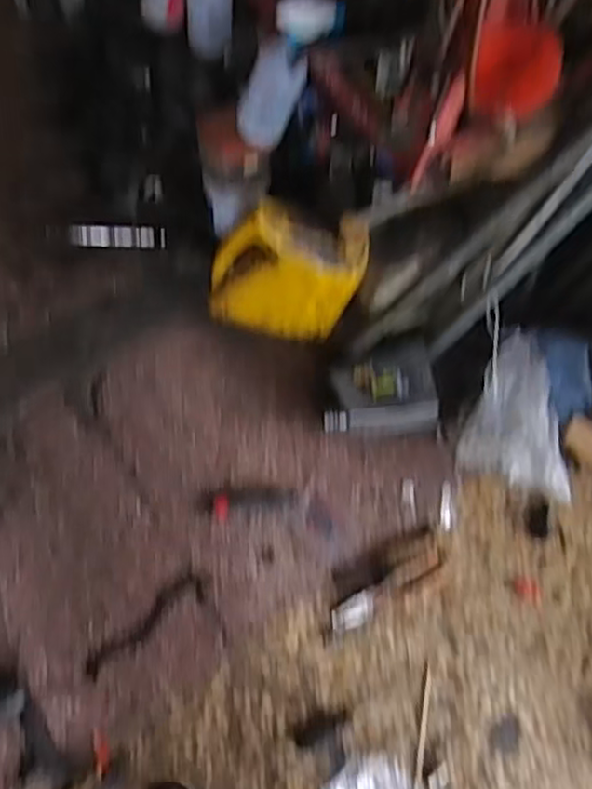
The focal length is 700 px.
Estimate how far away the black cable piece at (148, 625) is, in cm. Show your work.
Edge pixels: (84, 661), (209, 585)
Physical size ≈ 23.2 cm
Size in the image = sqrt((209 - 84)^2 + (661 - 585)^2) = 146 px
Depth = focal length * physical size / size in the image = 700 * 23.2 / 146 = 111.2 cm
